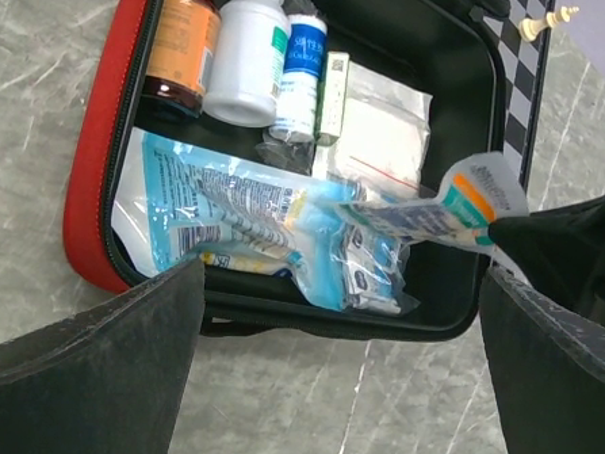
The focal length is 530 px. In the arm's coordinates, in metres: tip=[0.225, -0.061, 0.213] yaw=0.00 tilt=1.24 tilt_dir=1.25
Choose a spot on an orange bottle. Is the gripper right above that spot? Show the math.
Orange bottle: pixel (184, 42)
Spot straight below the gripper: (109, 301)
Gap right in the picture ≈ 0.004 m
Gap up in the picture ≈ 0.135 m
Picture right, in the arm's axes = (cos(yaw), sin(yaw)) = (cos(0.00), sin(0.00)) = (1.000, 0.000)
Picture up, in the arm's axes = (-sin(yaw), cos(yaw)) = (0.000, 1.000)
Move = gap right × picture right + gap up × picture up = 0.004 × (1.000, 0.000) + 0.135 × (0.000, 1.000) = (0.004, 0.135) m
Target = tip + move = (0.225, -0.061) + (0.004, 0.135) = (0.229, 0.074) m
Distance to move = √(0.004² + 0.135²) = 0.135 m
Lined up (within 0.02 m)? 0.135 ≥ 0.02, so no
